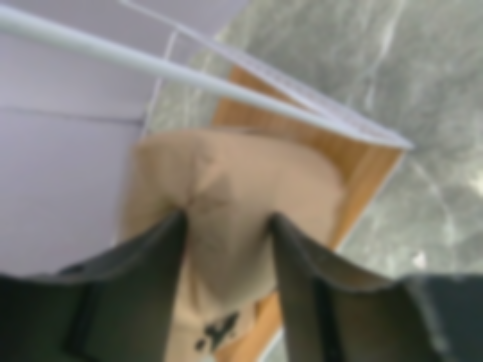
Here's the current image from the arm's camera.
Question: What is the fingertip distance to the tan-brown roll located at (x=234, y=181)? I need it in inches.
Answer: 1.0 in

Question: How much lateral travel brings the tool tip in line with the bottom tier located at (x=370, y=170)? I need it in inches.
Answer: 3.8 in to the right

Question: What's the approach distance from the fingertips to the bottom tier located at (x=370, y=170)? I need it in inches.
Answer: 2.3 in

